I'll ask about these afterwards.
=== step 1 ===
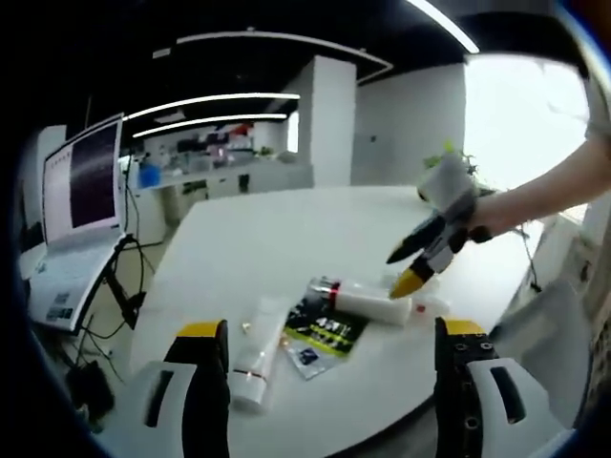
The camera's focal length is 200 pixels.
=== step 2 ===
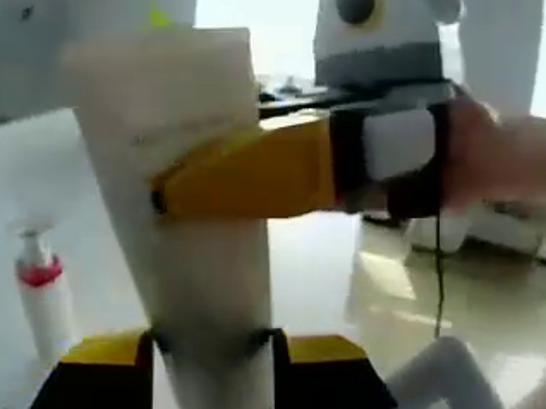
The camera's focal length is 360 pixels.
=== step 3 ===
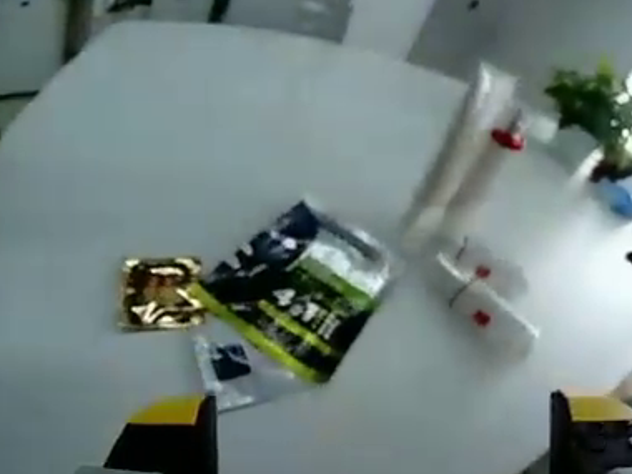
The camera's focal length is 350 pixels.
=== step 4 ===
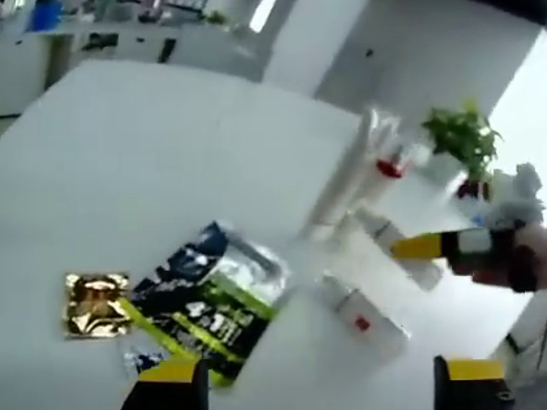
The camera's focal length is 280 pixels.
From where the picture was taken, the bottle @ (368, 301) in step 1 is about 29 centimetres away.
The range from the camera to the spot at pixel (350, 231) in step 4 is 36 centimetres.
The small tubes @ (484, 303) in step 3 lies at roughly 27 centimetres from the camera.
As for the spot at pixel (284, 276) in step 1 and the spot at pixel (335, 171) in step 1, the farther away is the spot at pixel (335, 171) in step 1.
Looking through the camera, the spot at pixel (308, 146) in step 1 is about 270 centimetres away.
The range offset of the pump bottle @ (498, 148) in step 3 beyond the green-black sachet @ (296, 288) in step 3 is 5 centimetres.
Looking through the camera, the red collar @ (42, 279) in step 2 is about 26 centimetres away.
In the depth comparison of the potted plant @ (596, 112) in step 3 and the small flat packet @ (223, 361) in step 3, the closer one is the small flat packet.
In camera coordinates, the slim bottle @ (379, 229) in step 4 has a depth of 27 centimetres.
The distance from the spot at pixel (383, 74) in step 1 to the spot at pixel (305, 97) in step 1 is 145 centimetres.
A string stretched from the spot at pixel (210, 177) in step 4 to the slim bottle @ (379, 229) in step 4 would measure 24 centimetres.
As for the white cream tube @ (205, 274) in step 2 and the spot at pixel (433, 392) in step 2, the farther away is the spot at pixel (433, 392) in step 2.
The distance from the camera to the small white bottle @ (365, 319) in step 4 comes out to 25 centimetres.
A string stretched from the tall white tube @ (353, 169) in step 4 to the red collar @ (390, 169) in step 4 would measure 6 centimetres.
